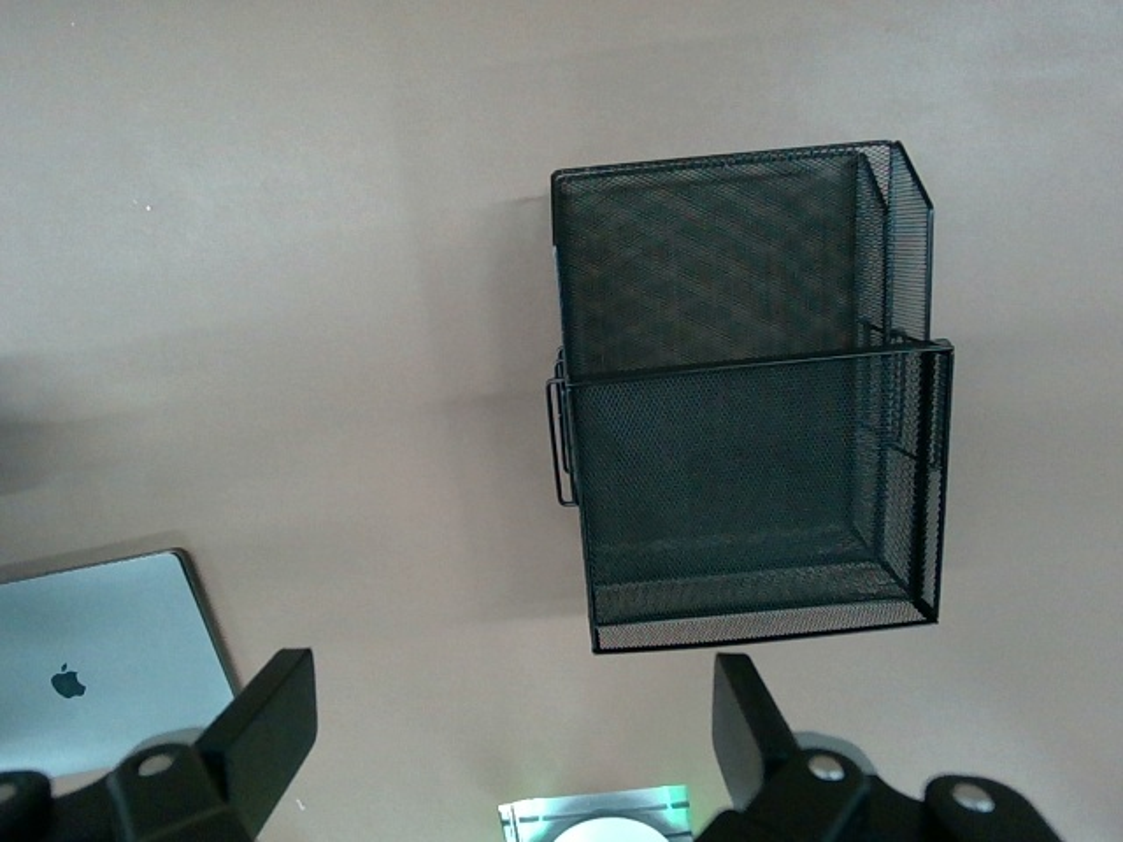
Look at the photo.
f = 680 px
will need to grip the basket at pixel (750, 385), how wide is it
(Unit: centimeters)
Something like 26.3 cm.
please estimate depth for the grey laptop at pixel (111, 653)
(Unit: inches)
Depth: 25.4 in.
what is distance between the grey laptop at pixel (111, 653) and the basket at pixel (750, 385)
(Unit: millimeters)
About 648 mm apart.
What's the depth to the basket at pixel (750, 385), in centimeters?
58.1 cm or so.
